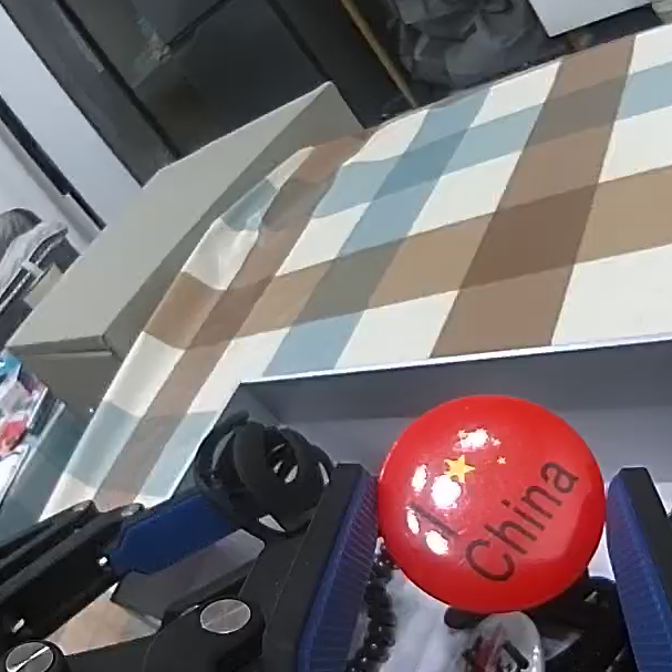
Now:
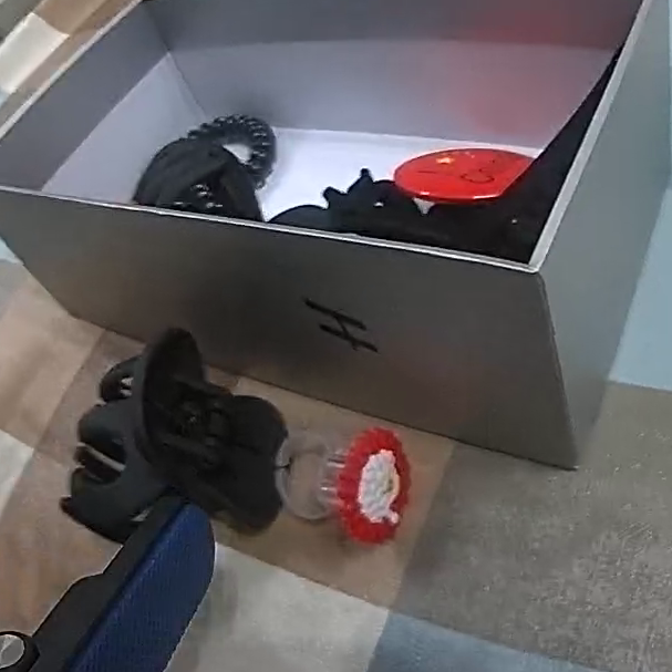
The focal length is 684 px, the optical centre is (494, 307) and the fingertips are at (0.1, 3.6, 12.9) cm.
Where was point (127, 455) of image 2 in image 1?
out of view
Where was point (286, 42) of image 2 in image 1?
[390, 417]
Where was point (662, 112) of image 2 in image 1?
out of view
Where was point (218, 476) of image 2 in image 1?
out of view
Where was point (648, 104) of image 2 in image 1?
out of view
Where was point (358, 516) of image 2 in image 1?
out of view
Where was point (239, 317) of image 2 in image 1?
out of view
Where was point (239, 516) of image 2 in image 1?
out of view
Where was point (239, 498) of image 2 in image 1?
out of view
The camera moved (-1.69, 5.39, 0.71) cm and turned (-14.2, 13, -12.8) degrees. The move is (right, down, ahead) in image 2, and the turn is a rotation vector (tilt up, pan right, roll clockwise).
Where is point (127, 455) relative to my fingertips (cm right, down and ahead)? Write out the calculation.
In image 1: out of view, so can't triangulate
Estimated depth ~ 12.7 cm
Right of the camera ~ -7.7 cm
Down from the camera ~ 3.1 cm
From the fingertips = (right, down, depth) - fingertips = (-7.7, 3.1, 12.7) - (0.1, 3.6, 12.9) = (-7.8, -0.5, -0.2) cm
Between the fingers? no
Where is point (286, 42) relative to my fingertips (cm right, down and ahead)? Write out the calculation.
In image 1: (390, 417)
Lens distortion: too large to triangulate
Estimated depth ~ 20.0 cm
Right of the camera ~ -6.7 cm
Down from the camera ~ -8.5 cm
From the fingertips = (right, down, depth) - fingertips = (-6.7, -8.5, 20.0) - (0.1, 3.6, 12.9) = (-6.8, -12.1, 7.1) cm
Between the fingers? no
